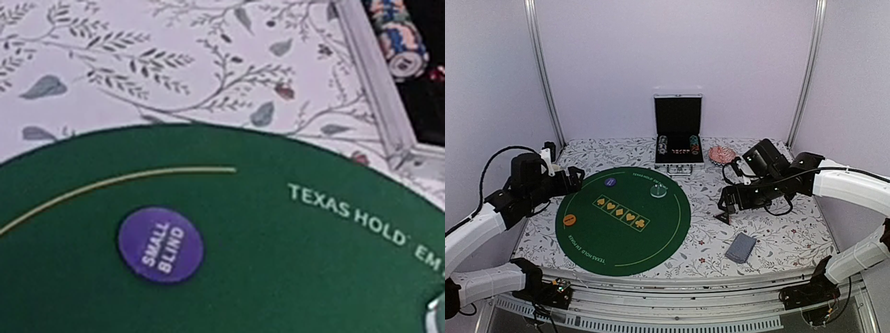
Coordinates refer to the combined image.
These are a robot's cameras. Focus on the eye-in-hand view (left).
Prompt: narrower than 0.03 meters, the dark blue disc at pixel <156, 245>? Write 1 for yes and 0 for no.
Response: 0

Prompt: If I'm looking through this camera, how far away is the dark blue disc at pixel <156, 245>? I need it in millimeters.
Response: 352 millimeters

